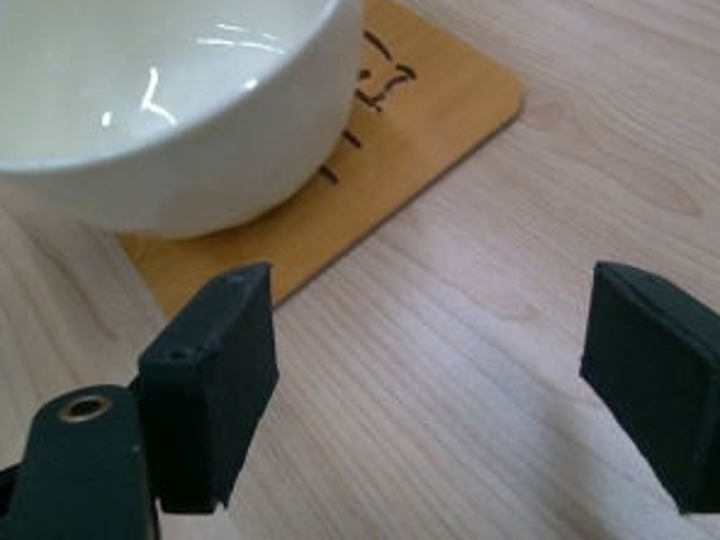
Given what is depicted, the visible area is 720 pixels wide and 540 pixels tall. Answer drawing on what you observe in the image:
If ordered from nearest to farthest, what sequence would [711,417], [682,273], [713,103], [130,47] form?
[711,417]
[682,273]
[713,103]
[130,47]

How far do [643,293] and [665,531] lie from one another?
2.69 inches

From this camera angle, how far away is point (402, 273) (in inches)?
6.28

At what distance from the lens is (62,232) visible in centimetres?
19.7

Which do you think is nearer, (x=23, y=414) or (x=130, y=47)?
(x=23, y=414)

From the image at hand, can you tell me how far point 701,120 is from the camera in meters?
0.162

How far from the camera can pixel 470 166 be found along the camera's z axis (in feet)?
0.566

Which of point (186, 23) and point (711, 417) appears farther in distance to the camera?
point (186, 23)

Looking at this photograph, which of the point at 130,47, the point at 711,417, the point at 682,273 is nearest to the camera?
the point at 711,417

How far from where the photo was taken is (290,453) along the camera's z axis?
142 millimetres

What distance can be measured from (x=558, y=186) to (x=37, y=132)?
0.163m

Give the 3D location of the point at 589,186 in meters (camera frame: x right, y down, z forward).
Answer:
(0.071, -0.026, 0.160)

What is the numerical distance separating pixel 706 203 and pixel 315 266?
4.62 inches

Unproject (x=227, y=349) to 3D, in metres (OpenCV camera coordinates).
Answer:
(-0.019, 0.011, 0.077)

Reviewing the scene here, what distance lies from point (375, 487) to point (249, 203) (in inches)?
3.24

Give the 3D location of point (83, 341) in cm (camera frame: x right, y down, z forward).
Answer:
(-8.7, 2.3, 17.3)

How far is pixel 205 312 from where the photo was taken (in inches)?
3.19

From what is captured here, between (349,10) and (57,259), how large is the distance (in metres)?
0.136

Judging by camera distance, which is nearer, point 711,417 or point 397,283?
point 711,417

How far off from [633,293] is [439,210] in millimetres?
89

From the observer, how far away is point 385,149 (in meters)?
0.179

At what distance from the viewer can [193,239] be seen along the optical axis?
0.178 m

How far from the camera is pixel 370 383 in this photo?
0.479 feet
